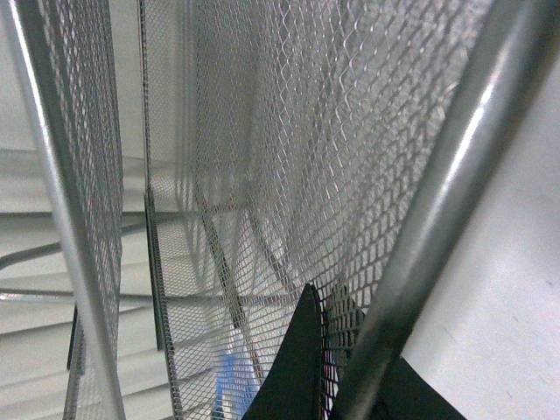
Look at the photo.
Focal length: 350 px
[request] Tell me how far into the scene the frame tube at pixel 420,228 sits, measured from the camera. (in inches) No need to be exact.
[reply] 3in
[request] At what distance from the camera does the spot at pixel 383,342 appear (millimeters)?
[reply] 72mm
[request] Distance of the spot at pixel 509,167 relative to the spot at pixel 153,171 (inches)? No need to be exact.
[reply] 15in
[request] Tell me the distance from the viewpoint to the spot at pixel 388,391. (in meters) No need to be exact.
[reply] 0.06m
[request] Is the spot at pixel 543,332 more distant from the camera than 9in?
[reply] no
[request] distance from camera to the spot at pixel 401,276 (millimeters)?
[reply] 77mm
